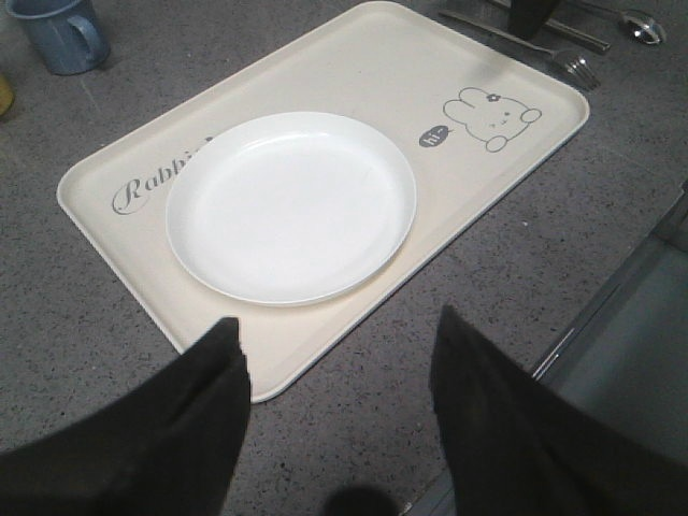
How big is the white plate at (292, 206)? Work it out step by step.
True size ≈ 18.2 cm
Edges: (167, 208), (415, 208)
Apparent size = 415 - 167 = 248 px
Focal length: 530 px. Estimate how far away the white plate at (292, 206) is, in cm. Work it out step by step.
Depth = focal length * true size / apparent size = 530 * 18.2 / 248 = 38.9 cm
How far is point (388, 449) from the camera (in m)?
0.293
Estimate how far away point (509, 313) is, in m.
0.338
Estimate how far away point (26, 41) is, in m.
0.577
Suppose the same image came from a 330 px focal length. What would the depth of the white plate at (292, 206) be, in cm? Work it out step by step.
Depth = focal length * true size / apparent size = 330 * 18.2 / 248 = 24.2 cm
